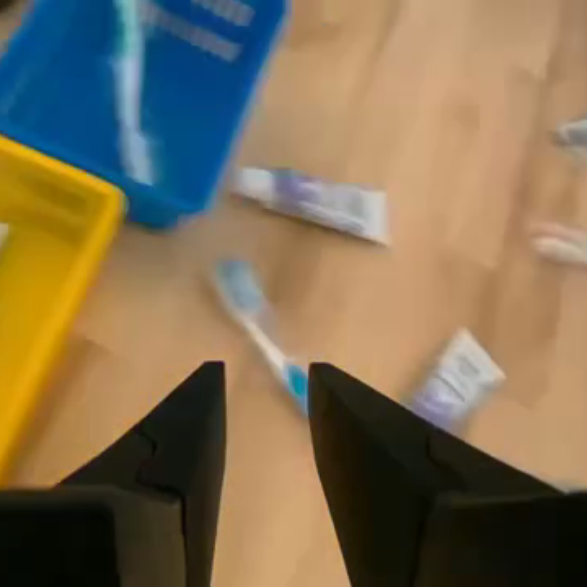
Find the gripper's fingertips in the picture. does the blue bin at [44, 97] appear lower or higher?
higher
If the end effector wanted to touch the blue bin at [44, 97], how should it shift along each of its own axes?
left: 109 mm; up: 61 mm; forward: 216 mm
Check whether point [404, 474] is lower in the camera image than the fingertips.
yes
